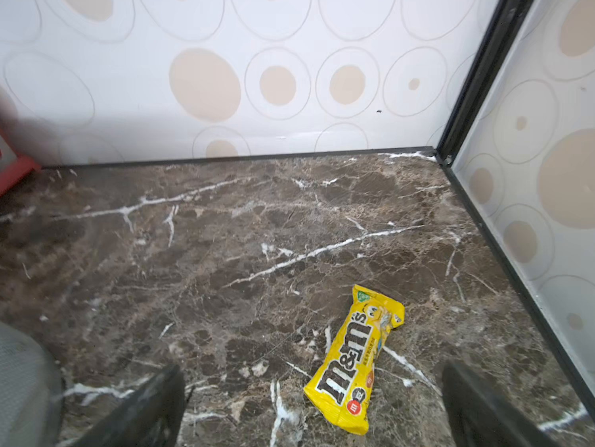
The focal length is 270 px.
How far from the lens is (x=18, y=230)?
383 mm

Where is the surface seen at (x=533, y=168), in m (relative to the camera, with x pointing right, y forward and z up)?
(0.321, 0.342, 0.069)

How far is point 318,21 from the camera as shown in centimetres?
36.6

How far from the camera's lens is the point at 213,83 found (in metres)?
0.421

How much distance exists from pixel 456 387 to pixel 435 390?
0.678ft

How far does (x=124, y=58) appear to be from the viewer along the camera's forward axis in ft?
1.293

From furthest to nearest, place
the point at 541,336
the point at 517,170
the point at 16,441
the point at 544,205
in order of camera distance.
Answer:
the point at 517,170 > the point at 544,205 > the point at 541,336 > the point at 16,441

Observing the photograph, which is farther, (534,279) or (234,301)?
(534,279)

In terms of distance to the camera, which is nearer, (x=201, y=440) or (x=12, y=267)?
(x=201, y=440)

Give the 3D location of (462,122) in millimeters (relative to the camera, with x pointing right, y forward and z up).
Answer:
(290, 450, 164)

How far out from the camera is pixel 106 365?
0.272 metres

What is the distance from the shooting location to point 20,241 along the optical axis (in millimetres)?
371

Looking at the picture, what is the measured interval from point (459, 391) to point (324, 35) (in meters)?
0.422

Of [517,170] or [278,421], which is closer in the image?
[278,421]

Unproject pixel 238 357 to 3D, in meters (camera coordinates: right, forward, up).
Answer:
(-0.058, 0.271, -0.126)

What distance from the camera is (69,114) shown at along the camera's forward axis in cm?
44.6

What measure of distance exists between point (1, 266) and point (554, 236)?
0.691 metres

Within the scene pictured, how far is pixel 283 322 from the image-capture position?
29.1 cm

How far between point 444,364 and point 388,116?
0.375m

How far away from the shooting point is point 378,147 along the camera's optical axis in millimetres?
509

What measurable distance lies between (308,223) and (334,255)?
0.060 m

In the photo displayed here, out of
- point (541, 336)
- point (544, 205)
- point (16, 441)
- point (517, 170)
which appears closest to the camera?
point (16, 441)

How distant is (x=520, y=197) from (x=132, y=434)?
1.562ft
